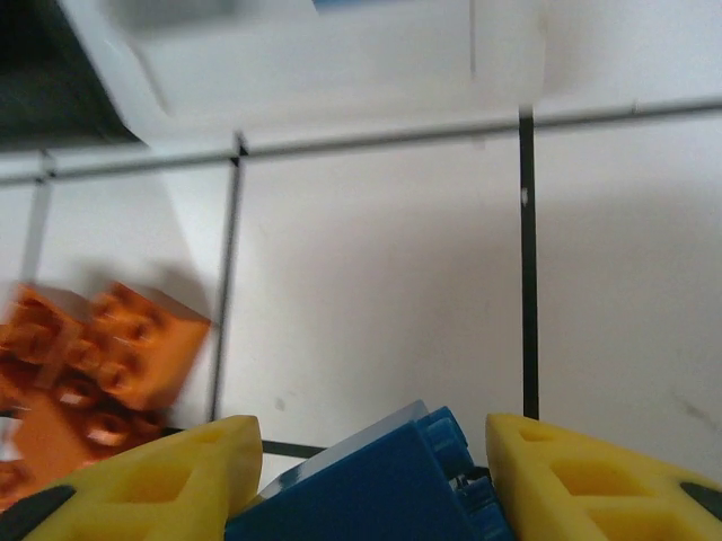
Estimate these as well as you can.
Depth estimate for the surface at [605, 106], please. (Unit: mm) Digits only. 127
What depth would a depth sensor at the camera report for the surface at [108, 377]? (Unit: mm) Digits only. 136
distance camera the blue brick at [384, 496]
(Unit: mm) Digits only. 73
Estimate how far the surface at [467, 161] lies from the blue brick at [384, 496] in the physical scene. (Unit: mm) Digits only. 100
